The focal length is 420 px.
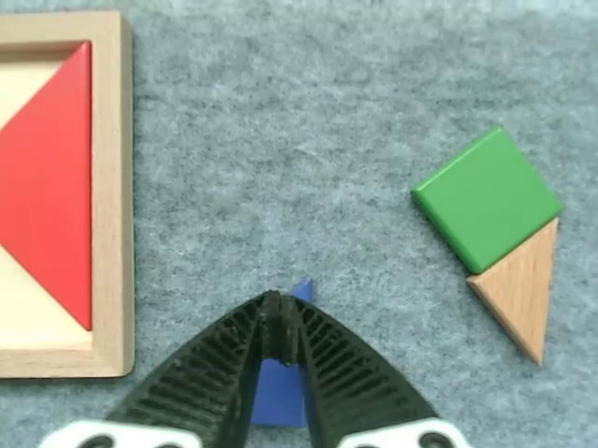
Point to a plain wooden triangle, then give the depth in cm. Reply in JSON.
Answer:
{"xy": [519, 285], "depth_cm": 13.5}

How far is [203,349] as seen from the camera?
0.321 feet

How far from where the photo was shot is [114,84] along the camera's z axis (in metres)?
0.137

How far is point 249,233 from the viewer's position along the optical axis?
0.144m

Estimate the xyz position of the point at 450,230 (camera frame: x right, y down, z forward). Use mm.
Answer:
(45, 2, 135)

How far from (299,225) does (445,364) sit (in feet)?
0.223

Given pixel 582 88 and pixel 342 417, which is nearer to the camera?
pixel 342 417

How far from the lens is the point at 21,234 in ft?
0.446

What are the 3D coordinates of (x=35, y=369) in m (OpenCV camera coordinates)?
(-0.088, 0.046, 0.135)

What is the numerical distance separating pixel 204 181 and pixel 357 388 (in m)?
0.089

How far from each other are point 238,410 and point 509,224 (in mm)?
100

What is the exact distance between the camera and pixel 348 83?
5.73 inches

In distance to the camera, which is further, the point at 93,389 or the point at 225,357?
the point at 93,389

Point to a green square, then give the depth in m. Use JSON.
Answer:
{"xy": [486, 198], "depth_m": 0.135}

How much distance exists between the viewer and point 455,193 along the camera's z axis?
5.33 inches

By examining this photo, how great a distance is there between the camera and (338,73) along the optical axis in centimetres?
14.6

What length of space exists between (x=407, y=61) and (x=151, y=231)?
106 mm

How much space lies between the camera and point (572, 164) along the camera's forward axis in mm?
144
